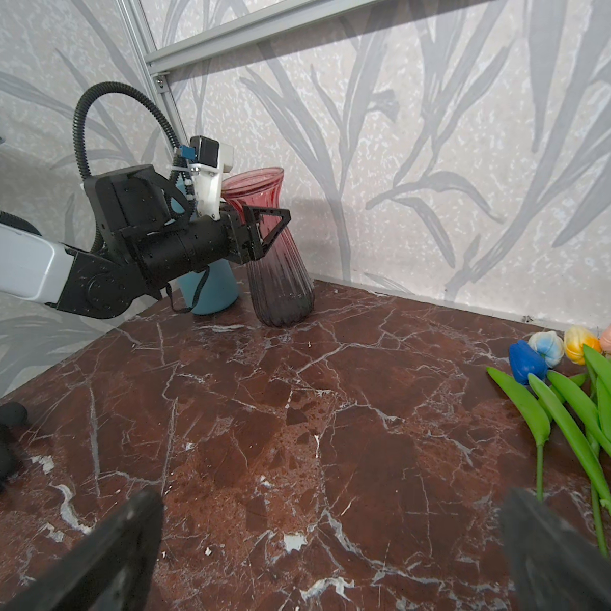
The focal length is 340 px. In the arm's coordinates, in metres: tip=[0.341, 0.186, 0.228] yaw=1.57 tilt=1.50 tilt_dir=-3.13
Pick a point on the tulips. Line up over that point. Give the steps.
Tulips: pixel (603, 381)
Where the gripper would land: below the image
Gap right in the image: about 0.234 m
Gap up in the image: about 0.195 m
Image right, in the arm's axes = (cos(yaw), sin(yaw)) = (cos(1.57), sin(1.57)) = (0.001, 1.000)
Image up, in the arm's axes = (-sin(yaw), cos(yaw)) = (-1.000, 0.001)
Move = gap right * image right + gap up * image up = 0.234 * (0.001, 1.000) + 0.195 * (-1.000, 0.001) = (-0.195, 0.234) m
Target = tip + move = (0.341, 0.186) + (-0.195, 0.234) = (0.146, 0.420) m
Distance to move = sqrt((-0.195)^2 + 0.234^2) = 0.305 m
Already lined up (within 0.02 m)? 0.305 >= 0.02, so no
